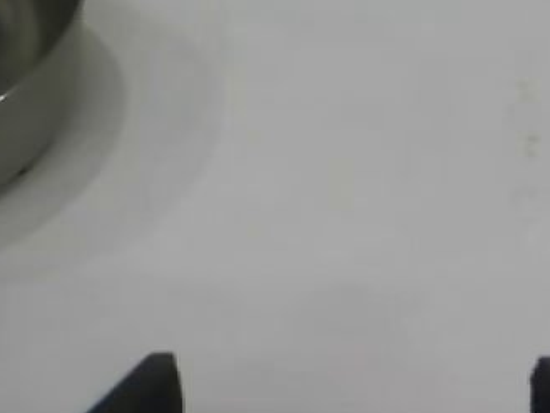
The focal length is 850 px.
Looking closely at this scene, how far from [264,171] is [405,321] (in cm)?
12.0

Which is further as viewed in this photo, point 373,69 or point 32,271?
point 373,69

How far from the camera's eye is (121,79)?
52.4 cm

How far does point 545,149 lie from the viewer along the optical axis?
45.6 cm

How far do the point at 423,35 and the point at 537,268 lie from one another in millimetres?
185

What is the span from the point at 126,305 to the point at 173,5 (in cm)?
23.3

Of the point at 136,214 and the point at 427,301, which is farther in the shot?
the point at 136,214

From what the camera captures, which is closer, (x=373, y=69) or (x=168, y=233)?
(x=168, y=233)

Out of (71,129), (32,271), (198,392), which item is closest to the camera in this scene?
(198,392)

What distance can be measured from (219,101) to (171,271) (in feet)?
0.400

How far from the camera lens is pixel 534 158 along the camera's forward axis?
45.3 cm

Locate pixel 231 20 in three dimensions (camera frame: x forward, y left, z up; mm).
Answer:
(552, 27, 119)

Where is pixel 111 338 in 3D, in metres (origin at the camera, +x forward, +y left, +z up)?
(0.406, 0.075, -0.061)

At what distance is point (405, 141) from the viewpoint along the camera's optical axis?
18.47 inches

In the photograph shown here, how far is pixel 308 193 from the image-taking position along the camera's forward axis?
0.451 m

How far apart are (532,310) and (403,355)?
65mm

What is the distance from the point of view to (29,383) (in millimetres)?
395

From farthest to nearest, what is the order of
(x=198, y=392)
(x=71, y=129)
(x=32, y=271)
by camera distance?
(x=71, y=129) → (x=32, y=271) → (x=198, y=392)

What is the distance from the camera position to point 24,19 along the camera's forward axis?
52.1cm

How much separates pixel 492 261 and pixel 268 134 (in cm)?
14.7

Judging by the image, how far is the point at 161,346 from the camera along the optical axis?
1.314ft

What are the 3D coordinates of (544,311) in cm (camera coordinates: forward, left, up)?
(39.1, -12.5, -4.9)

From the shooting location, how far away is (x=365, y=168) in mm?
459
